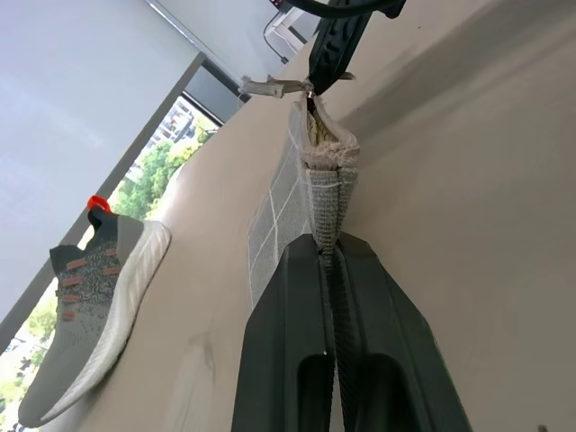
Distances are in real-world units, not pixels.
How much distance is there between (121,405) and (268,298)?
26.8 centimetres

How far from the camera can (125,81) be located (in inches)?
38.69

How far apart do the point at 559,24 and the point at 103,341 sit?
38.8cm

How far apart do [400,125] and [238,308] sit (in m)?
0.139

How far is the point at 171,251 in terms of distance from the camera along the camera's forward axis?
0.385 meters

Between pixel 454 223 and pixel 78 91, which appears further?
pixel 78 91

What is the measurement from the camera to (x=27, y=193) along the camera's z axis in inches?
34.59

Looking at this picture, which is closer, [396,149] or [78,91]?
[396,149]

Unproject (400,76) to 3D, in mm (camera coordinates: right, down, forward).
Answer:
(68, -86, 212)

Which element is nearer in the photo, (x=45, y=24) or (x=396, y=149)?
(x=396, y=149)

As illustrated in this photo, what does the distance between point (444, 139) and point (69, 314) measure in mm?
352

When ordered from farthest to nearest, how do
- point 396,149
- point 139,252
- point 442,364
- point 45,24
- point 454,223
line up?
point 45,24 > point 139,252 > point 396,149 > point 454,223 > point 442,364

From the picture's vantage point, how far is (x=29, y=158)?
887 mm

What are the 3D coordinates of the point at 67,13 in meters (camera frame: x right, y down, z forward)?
(-0.557, -0.523, 0.896)

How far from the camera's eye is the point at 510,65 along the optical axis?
14.6cm

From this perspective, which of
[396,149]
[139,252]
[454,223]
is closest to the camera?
[454,223]

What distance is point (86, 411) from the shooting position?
32.0cm

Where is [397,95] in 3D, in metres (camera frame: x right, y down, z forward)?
(0.063, -0.071, 0.203)

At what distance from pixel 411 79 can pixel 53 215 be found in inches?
37.34

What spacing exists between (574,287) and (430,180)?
69 mm

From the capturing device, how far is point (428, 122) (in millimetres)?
168

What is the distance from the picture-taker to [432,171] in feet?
0.485

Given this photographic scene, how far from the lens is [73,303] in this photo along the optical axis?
33.9cm
